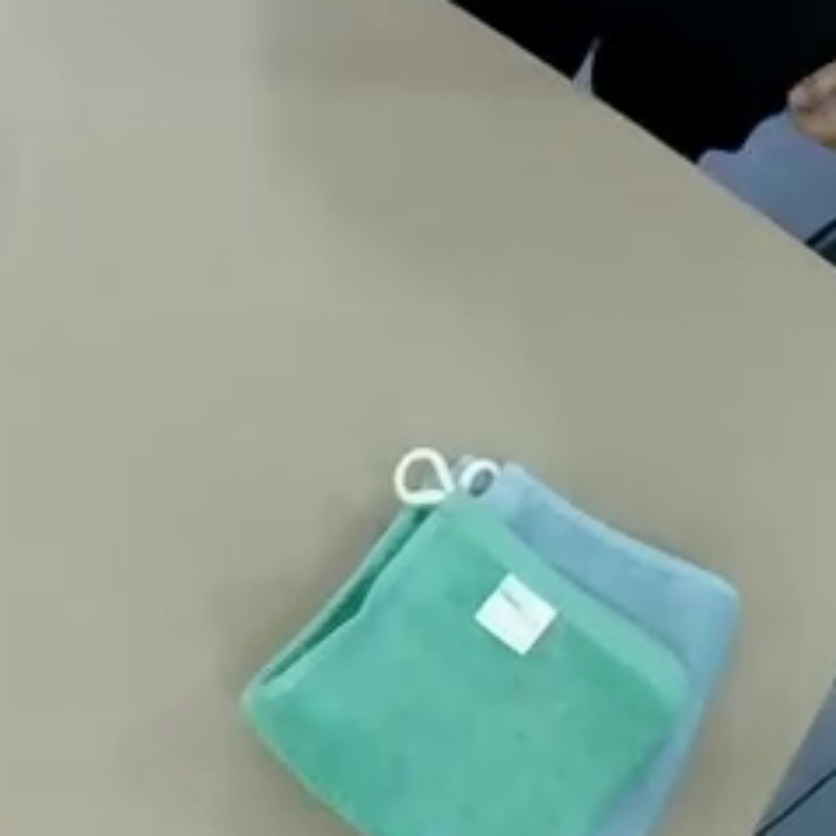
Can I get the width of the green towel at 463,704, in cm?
16.7 cm

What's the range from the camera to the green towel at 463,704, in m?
0.612 m

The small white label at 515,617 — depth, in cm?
63.7 cm

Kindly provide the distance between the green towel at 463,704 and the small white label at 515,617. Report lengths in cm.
5.5 cm

